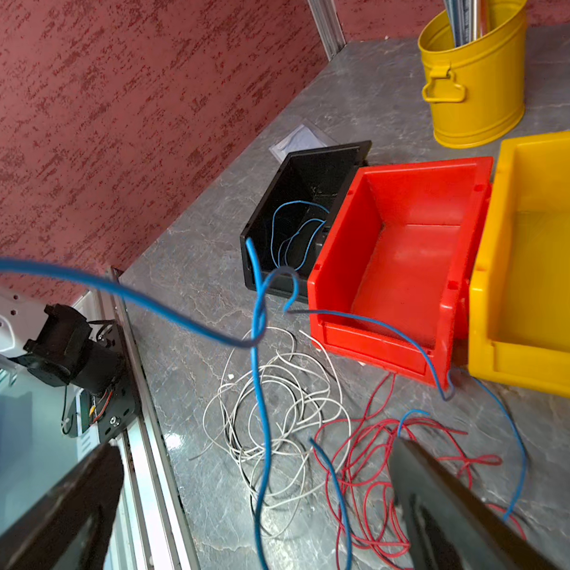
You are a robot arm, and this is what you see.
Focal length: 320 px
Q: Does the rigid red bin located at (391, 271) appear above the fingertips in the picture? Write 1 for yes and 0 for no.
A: 1
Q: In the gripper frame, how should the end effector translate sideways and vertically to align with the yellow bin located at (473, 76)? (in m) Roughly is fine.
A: right by 0.22 metres / up by 0.11 metres
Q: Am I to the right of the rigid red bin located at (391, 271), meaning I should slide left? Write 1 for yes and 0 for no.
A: 0
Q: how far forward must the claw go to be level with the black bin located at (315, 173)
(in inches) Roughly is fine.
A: about 15 inches
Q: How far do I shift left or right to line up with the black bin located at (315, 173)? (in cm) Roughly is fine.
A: right by 8 centimetres
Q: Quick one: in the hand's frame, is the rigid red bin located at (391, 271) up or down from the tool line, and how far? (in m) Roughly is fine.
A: down by 0.06 metres
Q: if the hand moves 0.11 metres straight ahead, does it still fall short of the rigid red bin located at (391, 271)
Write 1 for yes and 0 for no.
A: 1
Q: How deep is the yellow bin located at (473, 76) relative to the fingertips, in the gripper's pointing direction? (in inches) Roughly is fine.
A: about 12 inches
